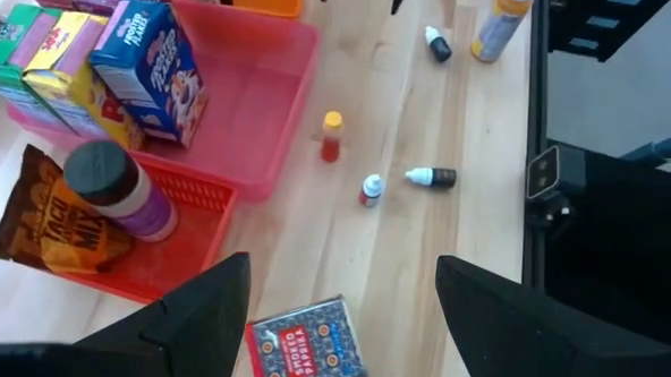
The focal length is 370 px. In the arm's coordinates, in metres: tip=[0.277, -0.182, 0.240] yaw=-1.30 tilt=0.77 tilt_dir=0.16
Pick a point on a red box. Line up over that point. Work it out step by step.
Red box: at (308, 349)
Where the gripper would land: (300, 329)
Offset right in the image ≈ 0.006 m
Offset up in the image ≈ -0.014 m
Image right, in the arm's axes = (cos(yaw), sin(yaw)) = (cos(-1.30), sin(-1.30)) = (0.267, -0.964)
Image up, in the arm's axes = (-sin(yaw), cos(yaw)) = (0.964, 0.267)
Move = offset right × image right + offset up × image up = 0.006 × (0.267, -0.964) + (-0.014) × (0.964, 0.267) = (-0.012, -0.010) m
New position = tip + move = (0.277, -0.182) + (-0.012, -0.010) = (0.265, -0.192) m
Length of the move = √((-0.012)² + (-0.010)²) = 0.016 m
Lined up already (within 0.02 m)? 0.016 < 0.02, so yes
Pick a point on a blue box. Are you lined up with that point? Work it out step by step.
Blue box: at (155, 71)
Where the gripper would land: (300, 329)
Offset right in the image ≈ -0.127 m
Offset up in the image ≈ 0.199 m
Image right, in the arm's axes = (cos(yaw), sin(yaw)) = (cos(-1.30), sin(-1.30)) = (0.267, -0.964)
Image up, in the arm's axes = (-sin(yaw), cos(yaw)) = (0.964, 0.267)
Move = offset right × image right + offset up × image up = -0.127 × (0.267, -0.964) + 0.199 × (0.964, 0.267) = (0.158, 0.176) m
New position = tip + move = (0.277, -0.182) + (0.158, 0.176) = (0.435, -0.006) m
Length of the move = √(0.158² + 0.176²) = 0.237 m
Lined up (within 0.02 m)? 0.237 ≥ 0.02, so no
